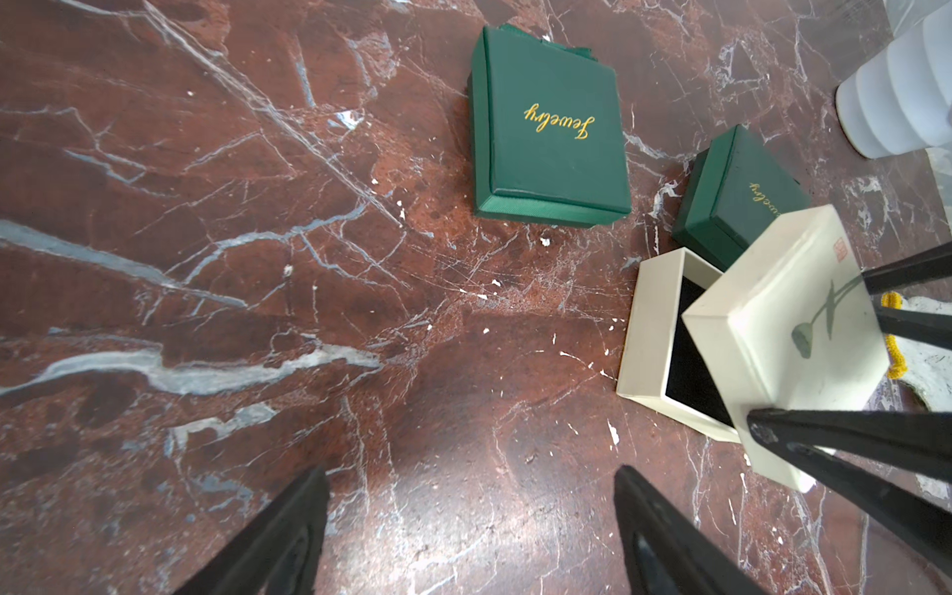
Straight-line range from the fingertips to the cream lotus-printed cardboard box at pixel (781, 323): 14.3 cm.
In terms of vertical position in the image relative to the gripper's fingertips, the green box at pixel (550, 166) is further up.
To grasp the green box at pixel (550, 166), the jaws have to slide right.
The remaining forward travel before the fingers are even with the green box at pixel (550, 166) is 11.5 cm.
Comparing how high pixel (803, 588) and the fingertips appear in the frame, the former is lower.
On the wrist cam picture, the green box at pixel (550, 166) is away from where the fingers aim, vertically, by 6.7 cm up.
